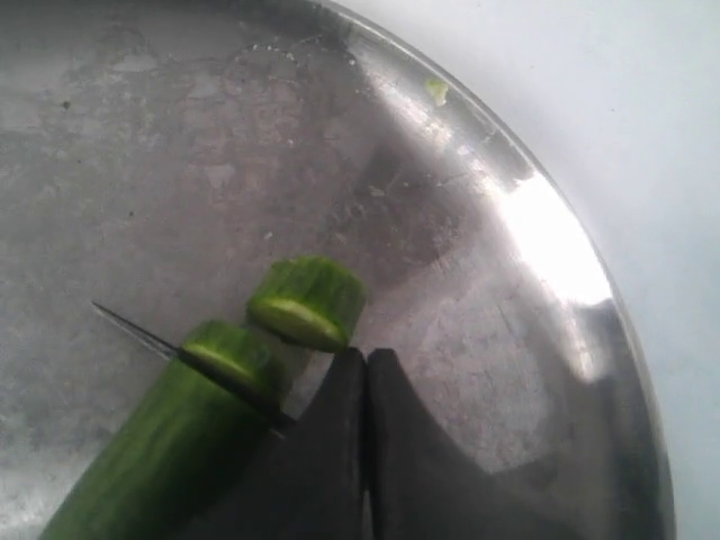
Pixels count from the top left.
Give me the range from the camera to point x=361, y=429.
9 centimeters

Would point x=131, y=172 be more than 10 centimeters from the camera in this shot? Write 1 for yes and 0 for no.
1

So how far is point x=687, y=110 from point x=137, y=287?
20 centimeters

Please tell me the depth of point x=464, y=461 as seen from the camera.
8 centimeters

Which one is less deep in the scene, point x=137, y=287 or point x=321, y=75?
Point x=137, y=287

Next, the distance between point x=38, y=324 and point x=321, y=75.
10 centimeters

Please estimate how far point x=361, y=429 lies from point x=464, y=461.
2 centimeters

